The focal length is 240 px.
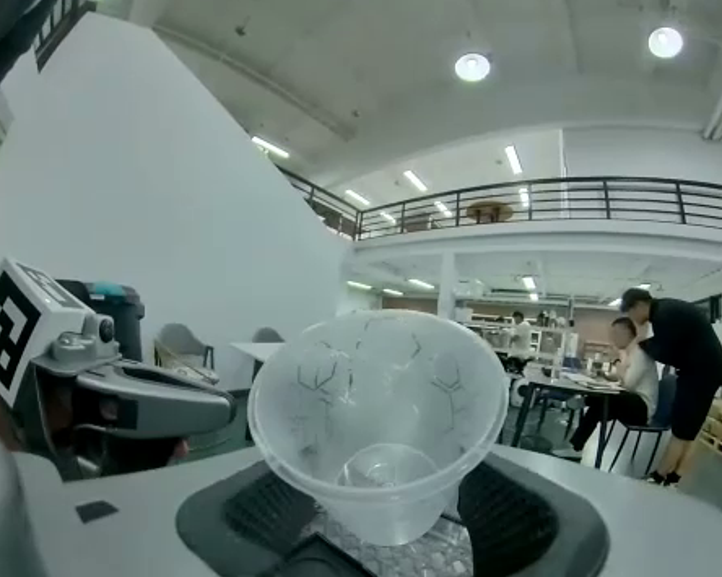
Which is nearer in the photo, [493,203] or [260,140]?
[493,203]

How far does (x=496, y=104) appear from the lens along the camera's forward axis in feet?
12.318

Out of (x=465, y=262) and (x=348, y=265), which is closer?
(x=465, y=262)

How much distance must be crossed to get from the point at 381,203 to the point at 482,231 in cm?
554.0

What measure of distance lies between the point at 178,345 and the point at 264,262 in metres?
1.208

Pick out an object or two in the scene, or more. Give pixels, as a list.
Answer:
- cup (378, 394)

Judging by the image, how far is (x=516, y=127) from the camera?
364.0 cm

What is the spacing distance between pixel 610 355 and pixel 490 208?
18.988ft

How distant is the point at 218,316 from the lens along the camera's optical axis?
2236 mm

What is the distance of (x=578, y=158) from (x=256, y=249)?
5.264 meters

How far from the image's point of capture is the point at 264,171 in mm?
2625

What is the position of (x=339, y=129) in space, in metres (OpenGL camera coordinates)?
(-0.615, 4.135, -5.937)

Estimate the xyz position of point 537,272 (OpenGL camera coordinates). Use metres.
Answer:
(3.459, 0.408, -4.178)

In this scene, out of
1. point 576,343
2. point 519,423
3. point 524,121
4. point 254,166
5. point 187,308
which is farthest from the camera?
point 576,343

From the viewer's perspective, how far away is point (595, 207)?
2.924 metres

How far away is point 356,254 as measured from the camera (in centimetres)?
556.6

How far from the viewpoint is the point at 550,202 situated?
10.956 ft

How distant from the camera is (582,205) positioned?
310.5 centimetres
